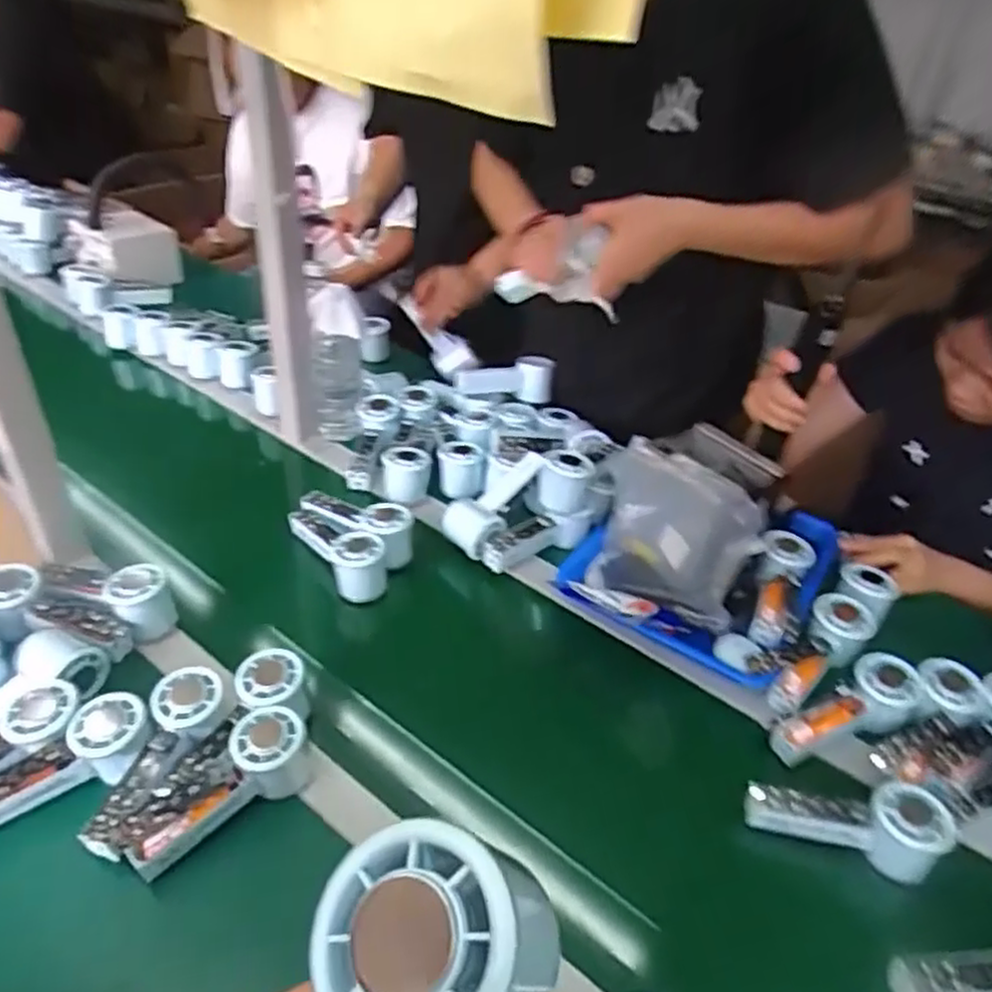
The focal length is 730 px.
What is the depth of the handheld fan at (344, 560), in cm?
83.0
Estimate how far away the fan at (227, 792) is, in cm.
59.3
